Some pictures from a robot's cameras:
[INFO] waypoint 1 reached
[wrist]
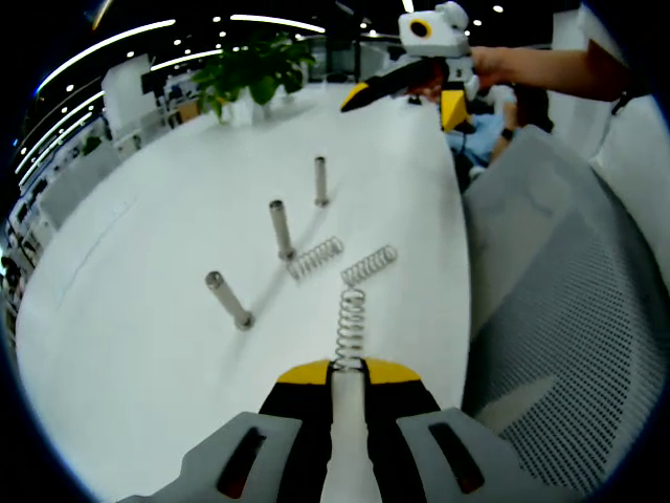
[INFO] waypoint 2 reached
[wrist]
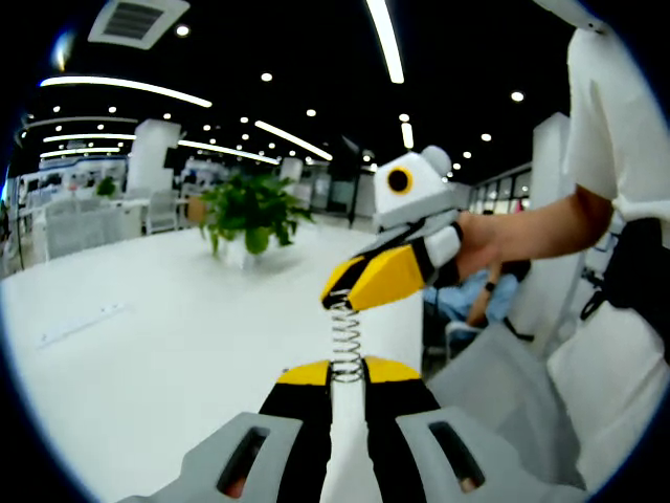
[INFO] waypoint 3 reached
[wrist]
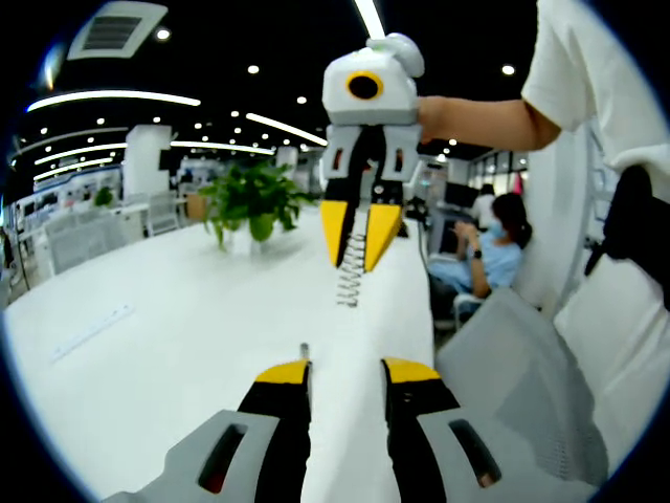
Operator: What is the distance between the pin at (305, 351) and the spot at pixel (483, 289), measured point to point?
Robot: about 35.3 in
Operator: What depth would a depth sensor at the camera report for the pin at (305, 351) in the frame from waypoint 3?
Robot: about 10.0 in
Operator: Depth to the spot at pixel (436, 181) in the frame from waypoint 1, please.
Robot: about 12.2 in
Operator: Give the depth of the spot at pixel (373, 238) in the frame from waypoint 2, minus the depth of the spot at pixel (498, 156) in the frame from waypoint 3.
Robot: -94.4 in
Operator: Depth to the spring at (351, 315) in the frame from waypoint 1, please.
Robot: about 6.6 in
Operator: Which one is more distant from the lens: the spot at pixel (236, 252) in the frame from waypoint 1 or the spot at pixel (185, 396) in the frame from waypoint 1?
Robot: the spot at pixel (236, 252) in the frame from waypoint 1
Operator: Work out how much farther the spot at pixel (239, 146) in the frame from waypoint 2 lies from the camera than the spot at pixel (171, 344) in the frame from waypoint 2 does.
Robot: about 193.5 in
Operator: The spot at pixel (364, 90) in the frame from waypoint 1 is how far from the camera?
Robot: about 8.4 in
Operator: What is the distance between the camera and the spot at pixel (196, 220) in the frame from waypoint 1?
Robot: about 9.6 in
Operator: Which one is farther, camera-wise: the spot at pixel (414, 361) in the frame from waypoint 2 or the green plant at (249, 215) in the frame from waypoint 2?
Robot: the green plant at (249, 215) in the frame from waypoint 2
